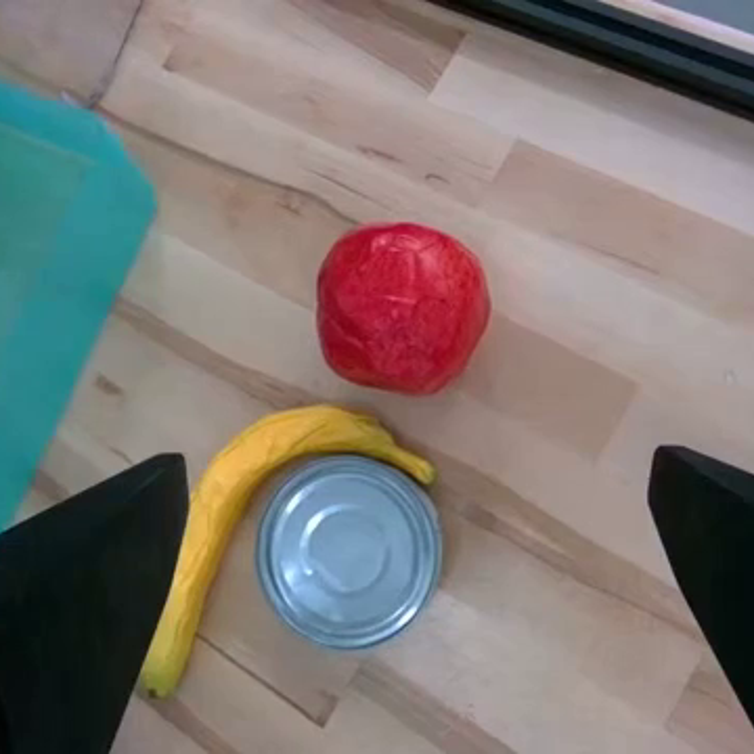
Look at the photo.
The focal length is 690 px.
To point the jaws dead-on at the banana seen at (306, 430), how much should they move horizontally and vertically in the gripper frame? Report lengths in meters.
Left by 0.040 m / down by 0.081 m

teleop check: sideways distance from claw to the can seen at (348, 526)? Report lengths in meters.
Left by 0.020 m

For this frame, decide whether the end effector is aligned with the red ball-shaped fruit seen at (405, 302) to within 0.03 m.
Yes

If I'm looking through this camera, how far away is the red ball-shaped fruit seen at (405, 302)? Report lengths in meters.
Approximately 0.276 m

